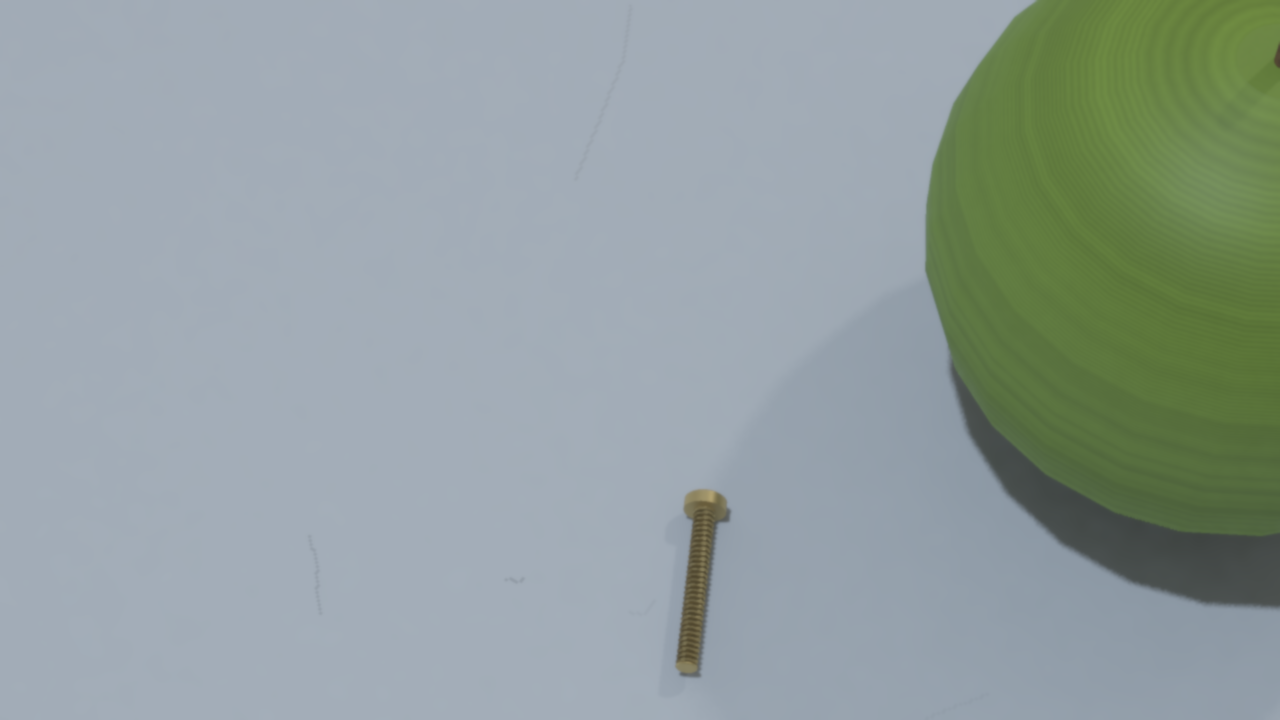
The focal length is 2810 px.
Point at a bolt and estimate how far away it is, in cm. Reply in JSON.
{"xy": [697, 572], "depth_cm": 36.6}
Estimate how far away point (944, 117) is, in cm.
40.9
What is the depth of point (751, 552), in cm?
37.2
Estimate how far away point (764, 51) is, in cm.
41.6
